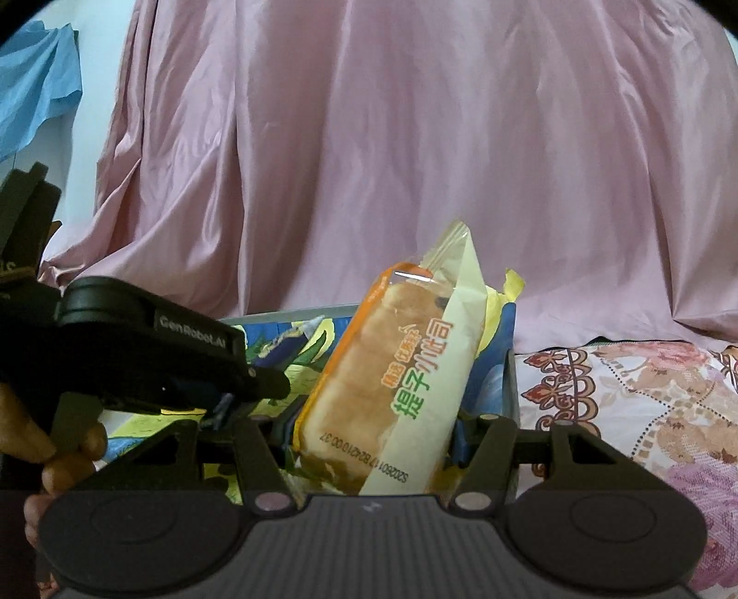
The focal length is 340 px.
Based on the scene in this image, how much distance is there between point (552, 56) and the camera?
27.0 centimetres

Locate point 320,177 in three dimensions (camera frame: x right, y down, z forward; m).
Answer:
(-0.077, -0.210, 0.471)

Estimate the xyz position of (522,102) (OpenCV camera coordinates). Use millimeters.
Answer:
(171, -248, 306)

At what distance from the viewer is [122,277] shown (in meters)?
0.333

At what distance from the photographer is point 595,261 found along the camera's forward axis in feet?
1.225

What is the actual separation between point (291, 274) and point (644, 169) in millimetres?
546

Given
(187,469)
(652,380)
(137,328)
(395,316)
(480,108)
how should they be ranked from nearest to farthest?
(187,469) → (137,328) → (395,316) → (652,380) → (480,108)

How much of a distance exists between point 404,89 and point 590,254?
31.8cm

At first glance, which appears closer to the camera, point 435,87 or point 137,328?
point 137,328

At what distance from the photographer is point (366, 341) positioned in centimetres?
11.6

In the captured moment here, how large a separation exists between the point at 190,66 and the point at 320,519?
65.2 centimetres

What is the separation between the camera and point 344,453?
101 millimetres

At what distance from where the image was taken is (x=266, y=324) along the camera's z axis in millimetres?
382

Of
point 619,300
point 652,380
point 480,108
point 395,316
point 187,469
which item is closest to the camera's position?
point 187,469

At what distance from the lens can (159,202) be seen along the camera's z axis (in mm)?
439

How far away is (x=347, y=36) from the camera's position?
1.296ft

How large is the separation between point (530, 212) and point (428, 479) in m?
0.362

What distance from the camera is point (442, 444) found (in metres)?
0.106

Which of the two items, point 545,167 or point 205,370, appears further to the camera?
point 545,167

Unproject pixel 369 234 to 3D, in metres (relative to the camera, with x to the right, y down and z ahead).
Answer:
(-0.005, -0.114, 0.449)

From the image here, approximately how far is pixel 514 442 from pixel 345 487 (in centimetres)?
5.4

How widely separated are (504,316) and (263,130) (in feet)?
1.163

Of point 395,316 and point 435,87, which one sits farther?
point 435,87
